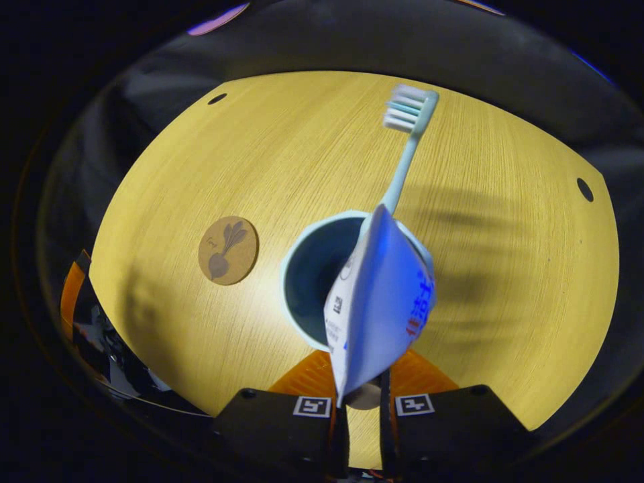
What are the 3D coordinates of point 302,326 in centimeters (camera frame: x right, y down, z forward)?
(-1.0, 4.4, 9.1)

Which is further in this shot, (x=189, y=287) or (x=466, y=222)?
(x=189, y=287)

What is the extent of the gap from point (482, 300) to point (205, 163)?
433 mm

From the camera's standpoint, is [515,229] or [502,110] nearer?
[515,229]

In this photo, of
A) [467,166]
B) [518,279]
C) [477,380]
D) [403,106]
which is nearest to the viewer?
[403,106]

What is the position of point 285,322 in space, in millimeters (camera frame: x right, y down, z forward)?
(-39, 90, 198)

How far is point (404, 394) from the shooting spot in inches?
2.47

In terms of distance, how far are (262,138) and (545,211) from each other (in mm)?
422

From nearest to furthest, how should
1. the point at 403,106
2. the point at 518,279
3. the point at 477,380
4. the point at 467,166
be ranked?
the point at 403,106 < the point at 477,380 < the point at 518,279 < the point at 467,166

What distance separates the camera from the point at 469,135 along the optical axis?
21.8 centimetres

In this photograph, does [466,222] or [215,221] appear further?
[215,221]

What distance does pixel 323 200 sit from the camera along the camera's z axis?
22.9 centimetres

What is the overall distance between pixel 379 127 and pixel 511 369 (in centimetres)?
38.6

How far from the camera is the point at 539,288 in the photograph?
141 mm

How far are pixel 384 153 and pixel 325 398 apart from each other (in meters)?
0.266

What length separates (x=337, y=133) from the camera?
0.257 meters

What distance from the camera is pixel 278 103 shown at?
31.3 cm

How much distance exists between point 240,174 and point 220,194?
0.136 feet

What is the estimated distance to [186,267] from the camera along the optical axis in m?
0.242

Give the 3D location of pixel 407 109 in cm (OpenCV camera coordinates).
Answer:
(3.8, -7.6, 8.1)

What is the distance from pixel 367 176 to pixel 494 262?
175 millimetres

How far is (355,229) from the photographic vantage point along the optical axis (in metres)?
0.118

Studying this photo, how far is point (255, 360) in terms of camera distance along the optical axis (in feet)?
0.626
